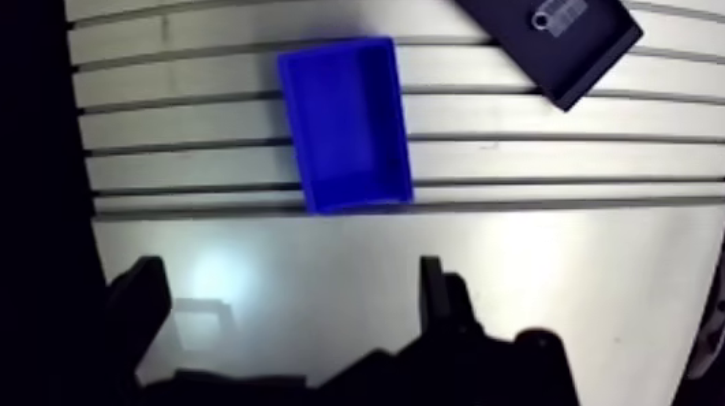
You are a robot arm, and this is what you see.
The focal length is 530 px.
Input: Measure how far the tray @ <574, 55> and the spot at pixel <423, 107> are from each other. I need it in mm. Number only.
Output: 169
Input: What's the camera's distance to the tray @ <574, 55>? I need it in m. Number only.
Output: 0.497
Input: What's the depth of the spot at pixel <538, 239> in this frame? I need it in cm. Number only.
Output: 57.0
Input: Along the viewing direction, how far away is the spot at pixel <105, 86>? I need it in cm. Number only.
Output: 52.1
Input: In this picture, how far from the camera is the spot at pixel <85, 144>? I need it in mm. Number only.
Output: 544
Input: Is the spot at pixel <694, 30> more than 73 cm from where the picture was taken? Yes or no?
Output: no
